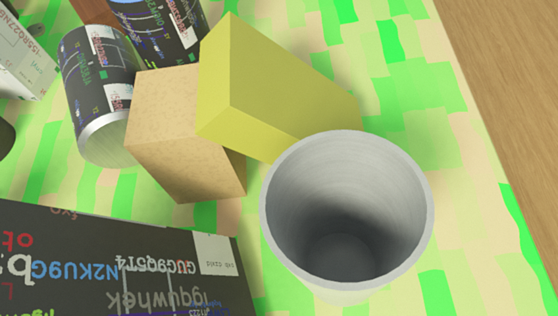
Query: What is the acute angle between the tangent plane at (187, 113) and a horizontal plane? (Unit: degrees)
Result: 0 deg
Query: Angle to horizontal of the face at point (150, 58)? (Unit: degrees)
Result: 90 deg
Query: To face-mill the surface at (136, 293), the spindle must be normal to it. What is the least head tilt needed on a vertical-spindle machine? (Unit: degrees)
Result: 61 deg
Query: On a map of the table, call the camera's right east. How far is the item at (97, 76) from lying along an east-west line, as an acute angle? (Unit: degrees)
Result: 64 deg
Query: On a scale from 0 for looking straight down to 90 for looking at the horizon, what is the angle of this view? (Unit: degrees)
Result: 31 deg
